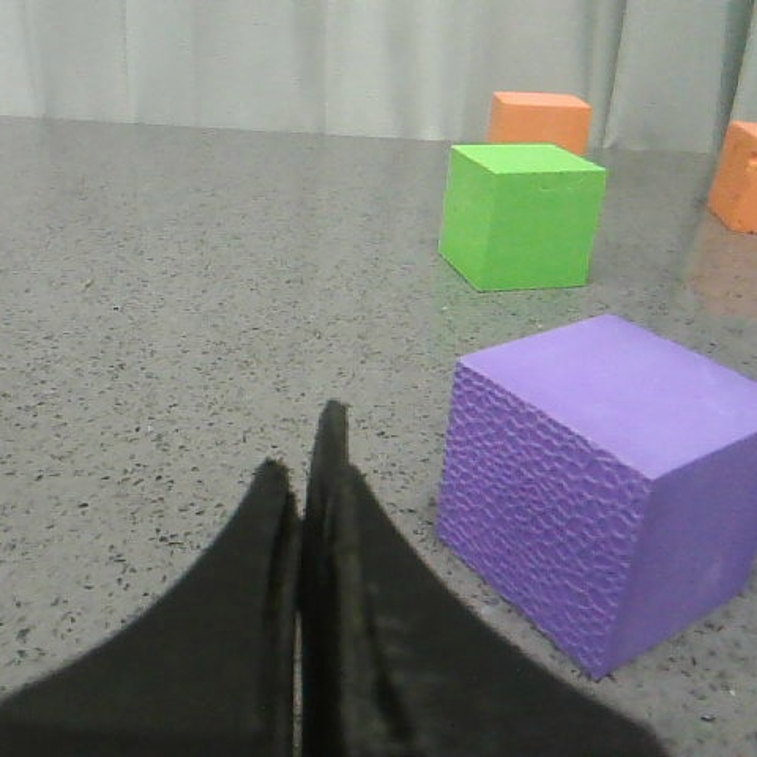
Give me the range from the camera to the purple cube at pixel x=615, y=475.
About 16.6 centimetres.
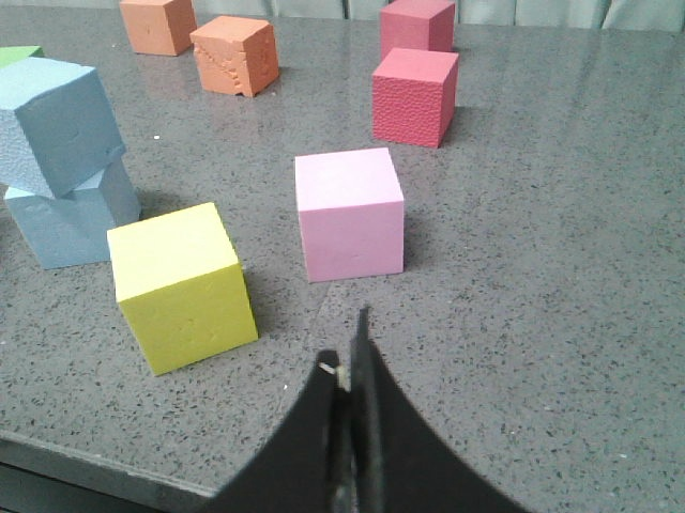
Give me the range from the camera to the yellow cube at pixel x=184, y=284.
About 26.3 centimetres.
